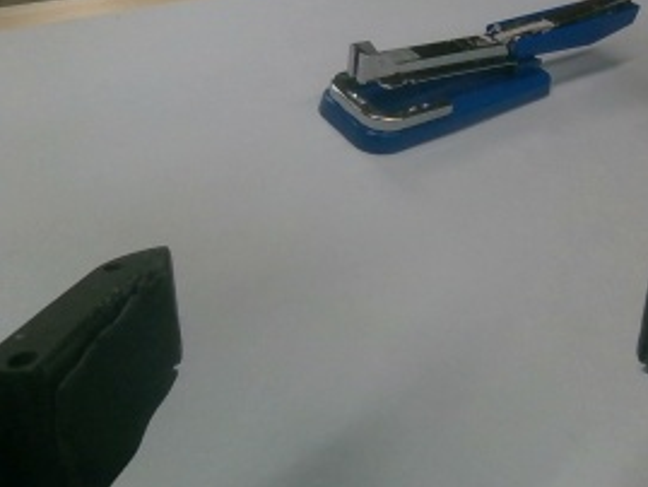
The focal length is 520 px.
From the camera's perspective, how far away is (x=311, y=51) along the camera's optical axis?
1.064 feet

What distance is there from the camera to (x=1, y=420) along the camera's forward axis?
6.3 centimetres

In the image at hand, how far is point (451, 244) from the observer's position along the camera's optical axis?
8.20 inches

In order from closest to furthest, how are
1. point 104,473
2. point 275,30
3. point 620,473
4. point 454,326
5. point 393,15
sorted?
point 104,473 → point 620,473 → point 454,326 → point 275,30 → point 393,15

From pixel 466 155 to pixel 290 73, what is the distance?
0.386 feet

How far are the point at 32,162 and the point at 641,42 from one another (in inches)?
15.46

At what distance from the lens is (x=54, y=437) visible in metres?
0.064

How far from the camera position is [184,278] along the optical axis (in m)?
0.192

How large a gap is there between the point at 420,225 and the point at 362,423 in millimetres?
91

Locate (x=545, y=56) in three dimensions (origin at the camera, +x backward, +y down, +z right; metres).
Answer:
(-0.333, -0.123, 0.146)

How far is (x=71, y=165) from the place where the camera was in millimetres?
237

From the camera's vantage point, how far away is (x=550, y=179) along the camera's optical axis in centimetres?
24.1

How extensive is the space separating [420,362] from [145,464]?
0.086 m

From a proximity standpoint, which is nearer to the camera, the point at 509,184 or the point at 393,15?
the point at 509,184

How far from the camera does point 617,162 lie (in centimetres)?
25.3

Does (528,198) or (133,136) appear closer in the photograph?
(528,198)

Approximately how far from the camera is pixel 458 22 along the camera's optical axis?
0.367 metres

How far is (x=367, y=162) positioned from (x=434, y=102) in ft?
0.160

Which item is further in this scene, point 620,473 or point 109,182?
point 109,182

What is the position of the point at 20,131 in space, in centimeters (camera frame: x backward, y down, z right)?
(-25.3, -5.3, -14.2)

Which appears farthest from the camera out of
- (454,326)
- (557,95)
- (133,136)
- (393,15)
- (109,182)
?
(393,15)

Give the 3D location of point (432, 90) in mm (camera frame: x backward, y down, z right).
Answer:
(-262, -78, 55)

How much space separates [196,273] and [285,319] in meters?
0.039
